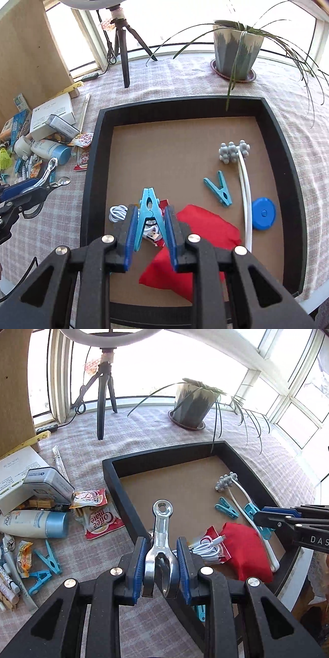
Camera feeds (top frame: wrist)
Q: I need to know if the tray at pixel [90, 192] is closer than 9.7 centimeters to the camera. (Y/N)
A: N.
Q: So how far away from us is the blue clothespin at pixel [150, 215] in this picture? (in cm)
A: Around 11.0 centimeters.
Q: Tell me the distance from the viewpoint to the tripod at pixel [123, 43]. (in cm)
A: I'd say 27.6 centimeters.
